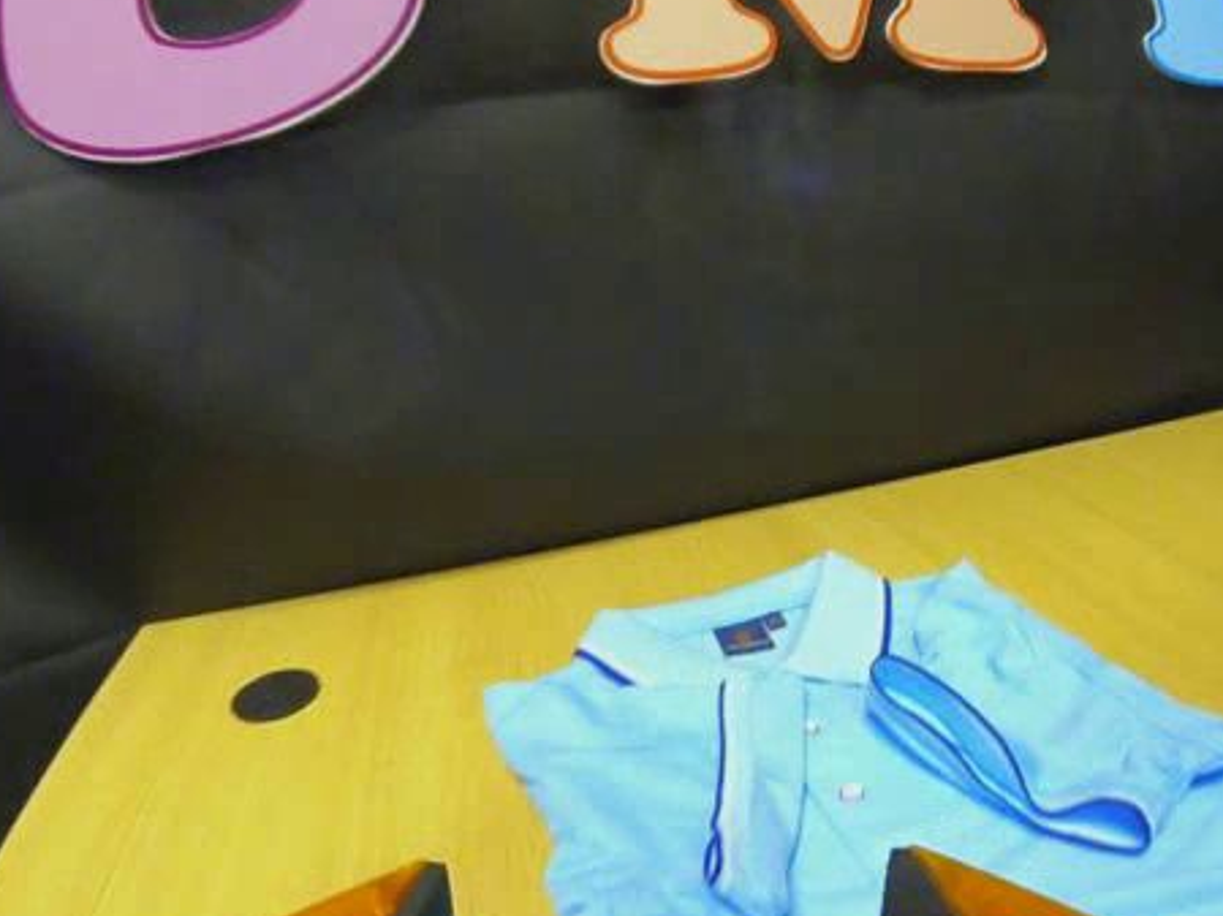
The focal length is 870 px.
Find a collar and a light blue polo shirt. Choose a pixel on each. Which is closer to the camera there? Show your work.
Collar: pixel (650, 645), depth ≈ 45.2 cm
Light blue polo shirt: pixel (1015, 776), depth ≈ 29.5 cm
Compare the depths: 29.5 < 45.2
Closer to the camera: light blue polo shirt
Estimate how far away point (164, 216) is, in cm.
44.3
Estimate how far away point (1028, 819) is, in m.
0.28
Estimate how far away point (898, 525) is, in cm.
54.9
